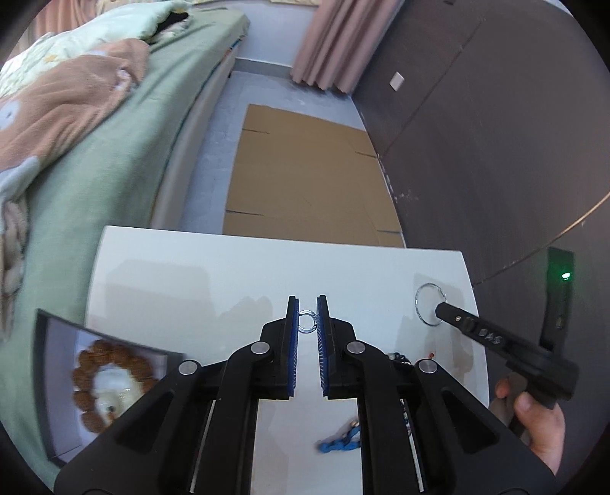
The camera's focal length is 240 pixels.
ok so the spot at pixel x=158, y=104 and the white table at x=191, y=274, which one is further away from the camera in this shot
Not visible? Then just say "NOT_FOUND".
The spot at pixel x=158, y=104
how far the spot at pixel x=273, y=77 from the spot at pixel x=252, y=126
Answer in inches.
25.5 in
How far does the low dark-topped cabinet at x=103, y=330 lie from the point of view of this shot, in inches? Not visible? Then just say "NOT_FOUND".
NOT_FOUND
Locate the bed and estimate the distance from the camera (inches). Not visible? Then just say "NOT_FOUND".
x=143, y=127, 9.7 in
